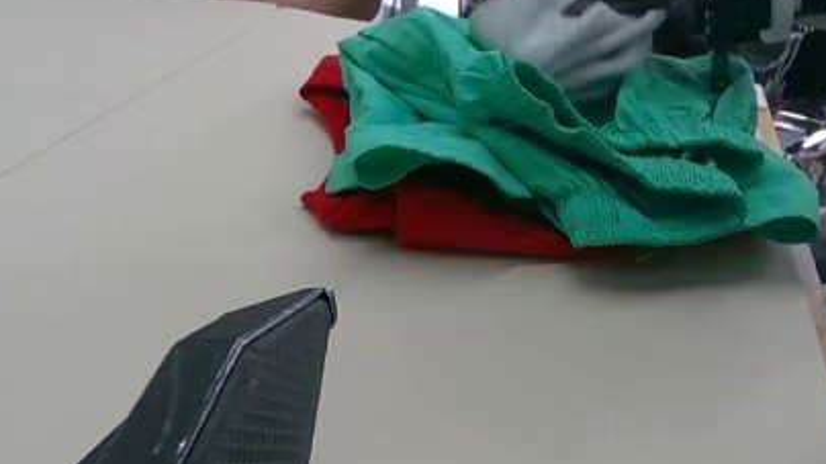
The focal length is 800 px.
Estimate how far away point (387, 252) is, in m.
0.367
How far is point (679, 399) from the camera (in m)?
0.299
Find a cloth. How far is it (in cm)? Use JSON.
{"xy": [659, 164], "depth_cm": 38.8}
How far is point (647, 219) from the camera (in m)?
0.380
